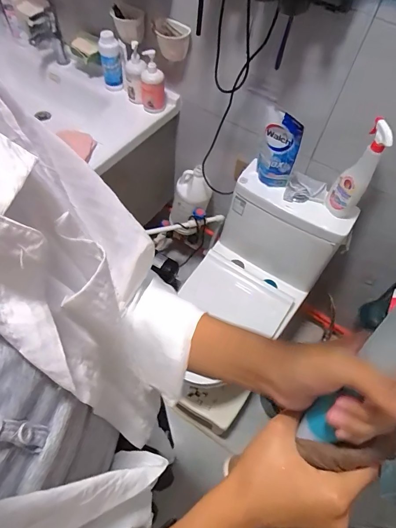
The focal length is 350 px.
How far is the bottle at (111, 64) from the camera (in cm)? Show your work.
Opposite edges: (106, 29), (115, 90)
Physical size ~ 21.2 cm
Size in pixels = sqrt((115 - 106)**2 + (90 - 29)**2) = 62 px
Depth = focal length * physical size / size in pixels = 350 * 21.2 / 62 = 119.7 cm
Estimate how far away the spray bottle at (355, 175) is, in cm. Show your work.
Opposite edges: (387, 123), (332, 214)
Physical size ~ 30.0 cm
Size in pixels = sqrt((387 - 332)**2 + (214 - 123)**2) = 106 px
Depth = focal length * physical size / size in pixels = 350 * 30.0 / 106 = 99.1 cm
